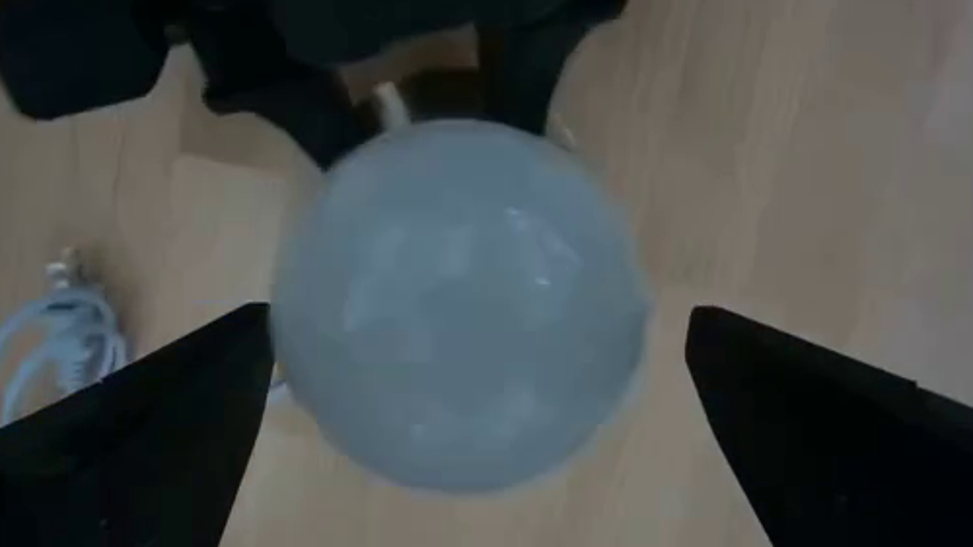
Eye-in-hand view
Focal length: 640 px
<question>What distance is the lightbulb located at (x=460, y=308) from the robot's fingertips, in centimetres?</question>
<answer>1.8 centimetres.</answer>
